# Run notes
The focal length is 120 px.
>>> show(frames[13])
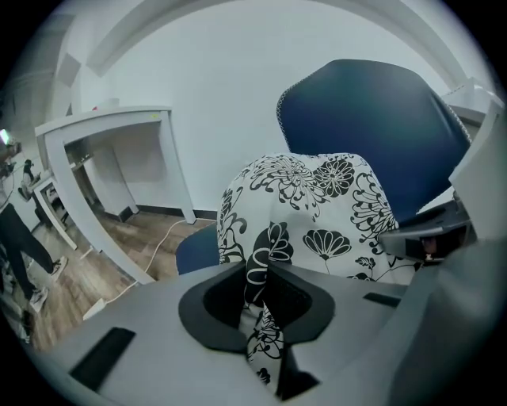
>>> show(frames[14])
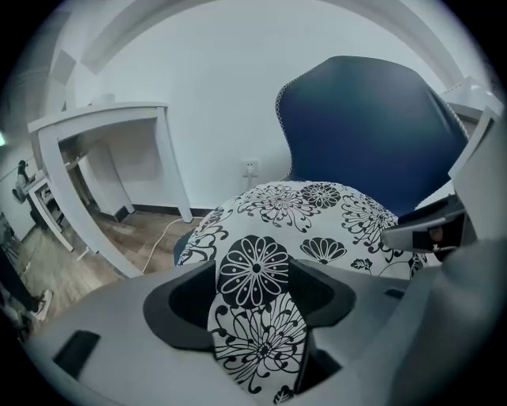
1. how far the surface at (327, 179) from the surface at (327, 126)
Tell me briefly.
Straight line: 14.8 centimetres.
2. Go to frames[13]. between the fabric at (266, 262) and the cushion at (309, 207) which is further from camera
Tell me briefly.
The more distant is the cushion.
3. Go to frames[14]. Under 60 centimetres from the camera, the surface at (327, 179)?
yes
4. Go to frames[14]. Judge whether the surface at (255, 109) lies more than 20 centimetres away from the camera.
yes
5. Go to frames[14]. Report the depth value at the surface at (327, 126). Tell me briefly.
It's about 24.6 centimetres away.
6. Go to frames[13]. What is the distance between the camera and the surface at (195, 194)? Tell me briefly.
It's roughly 75.0 centimetres from the lens.
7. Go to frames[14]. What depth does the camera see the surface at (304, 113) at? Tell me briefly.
25.0 centimetres.
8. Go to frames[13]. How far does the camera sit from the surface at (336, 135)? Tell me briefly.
Looks like 24.6 centimetres.
